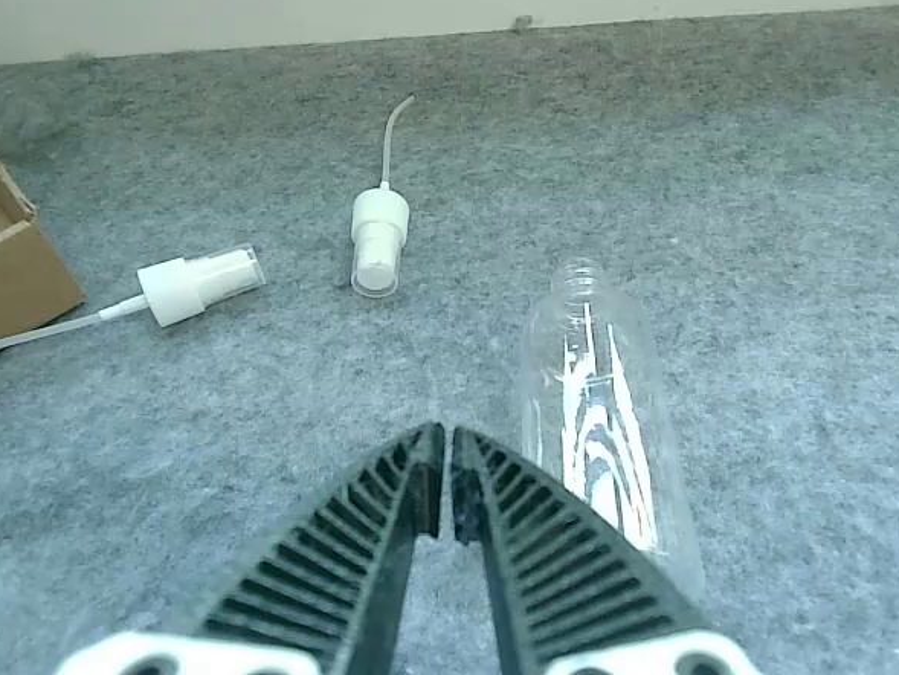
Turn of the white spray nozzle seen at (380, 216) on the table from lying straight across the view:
82°
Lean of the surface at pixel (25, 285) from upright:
2°
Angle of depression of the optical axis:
49°
